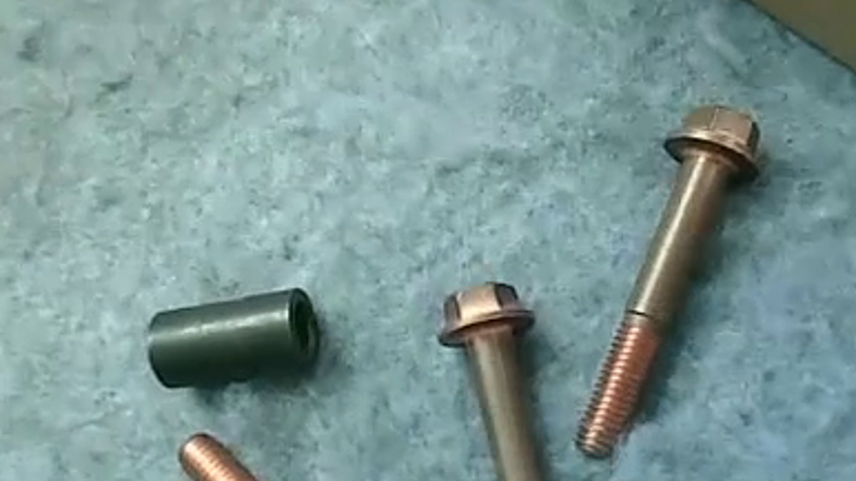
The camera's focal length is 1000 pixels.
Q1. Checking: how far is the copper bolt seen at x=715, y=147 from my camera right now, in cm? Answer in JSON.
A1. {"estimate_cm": 20.1}

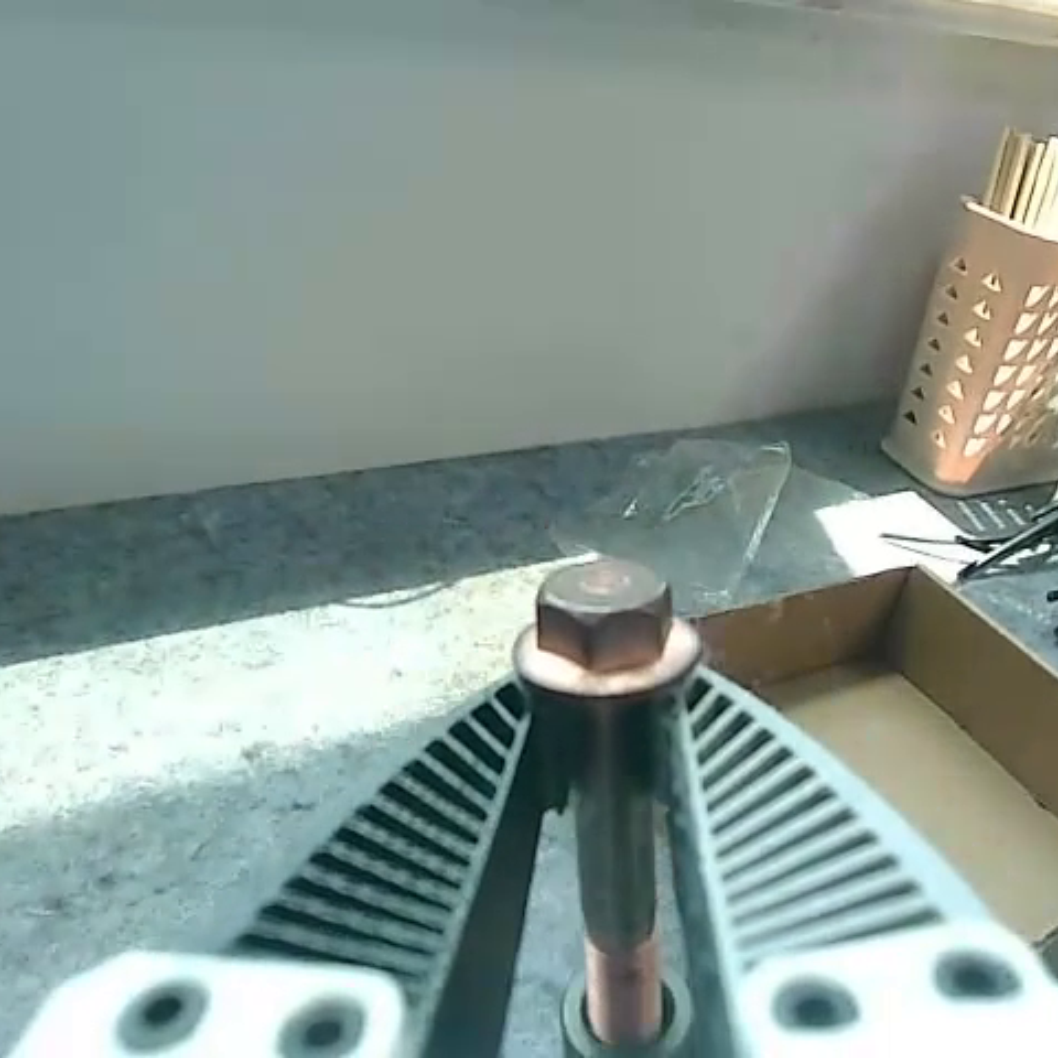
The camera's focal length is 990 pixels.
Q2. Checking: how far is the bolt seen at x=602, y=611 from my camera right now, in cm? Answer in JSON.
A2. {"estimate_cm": 10.5}

